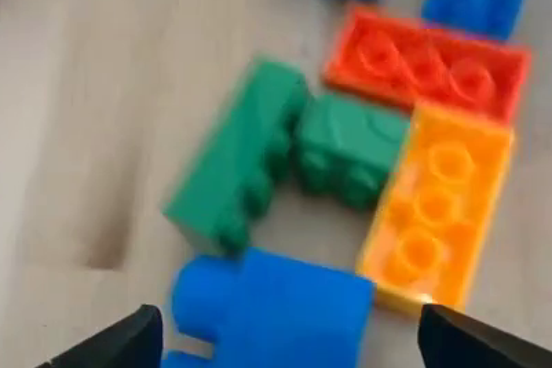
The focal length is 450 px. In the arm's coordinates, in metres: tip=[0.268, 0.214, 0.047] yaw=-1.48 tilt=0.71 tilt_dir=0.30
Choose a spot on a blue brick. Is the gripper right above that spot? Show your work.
Blue brick: at (266, 360)
Spot straight below the gripper: (294, 330)
Gap right in the picture ≈ -0.009 m
Gap up in the picture ≈ -0.008 m
Picture right, in the arm's axes = (cos(yaw), sin(yaw)) = (cos(-1.48), sin(-1.48)) = (0.091, -0.996)
Picture up, in the arm's axes = (-sin(yaw), cos(yaw)) = (0.996, 0.091)
Move = gap right * picture right + gap up * picture up = -0.009 * (0.091, -0.996) + (-0.008) * (0.996, 0.091) = (-0.009, 0.008) m
Goal = tip + move = (0.268, 0.214) + (-0.009, 0.008) = (0.259, 0.222) m
Distance to move = sqrt((-0.009)^2 + 0.008^2) = 0.012 m
Lined up (within 0.02 m)? 0.012 < 0.02, so yes
